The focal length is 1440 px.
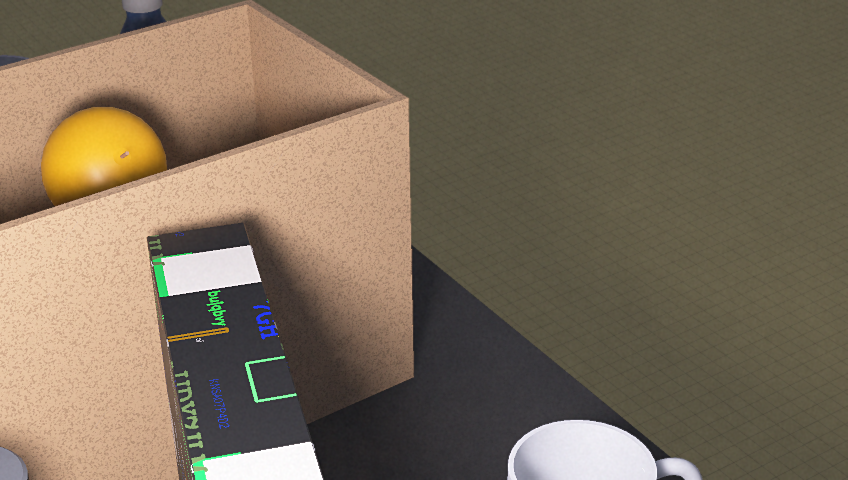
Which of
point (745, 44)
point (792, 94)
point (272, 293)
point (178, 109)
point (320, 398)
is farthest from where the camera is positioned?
point (745, 44)

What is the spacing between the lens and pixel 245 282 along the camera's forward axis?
2.511ft

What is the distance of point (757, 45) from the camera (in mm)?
3150

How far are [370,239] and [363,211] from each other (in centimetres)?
2.3

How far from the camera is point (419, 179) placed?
104.89 inches

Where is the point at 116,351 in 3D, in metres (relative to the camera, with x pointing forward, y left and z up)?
(0.855, 0.183, -0.066)

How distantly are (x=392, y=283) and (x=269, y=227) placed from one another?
0.387 ft

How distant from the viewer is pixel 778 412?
2.08m

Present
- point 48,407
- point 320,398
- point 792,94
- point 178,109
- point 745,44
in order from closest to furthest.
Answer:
1. point 48,407
2. point 320,398
3. point 178,109
4. point 792,94
5. point 745,44

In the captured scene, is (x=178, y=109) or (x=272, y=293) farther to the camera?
(x=178, y=109)

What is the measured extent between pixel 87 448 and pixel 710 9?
2678mm

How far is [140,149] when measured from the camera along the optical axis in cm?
90.9

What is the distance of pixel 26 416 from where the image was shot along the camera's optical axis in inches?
32.95

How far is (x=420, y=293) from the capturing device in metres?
1.11

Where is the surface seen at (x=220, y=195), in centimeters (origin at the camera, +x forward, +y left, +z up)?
(85.0, 12.0, 2.6)

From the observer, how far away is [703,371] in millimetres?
2159

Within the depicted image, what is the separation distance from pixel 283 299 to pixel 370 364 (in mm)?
102

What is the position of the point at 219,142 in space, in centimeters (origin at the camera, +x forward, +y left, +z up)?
(107.3, 15.3, 7.3)

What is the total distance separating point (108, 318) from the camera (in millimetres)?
841

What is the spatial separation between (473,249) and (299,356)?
1.52 m

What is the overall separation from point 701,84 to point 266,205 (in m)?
2.24

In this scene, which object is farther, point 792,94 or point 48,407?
point 792,94
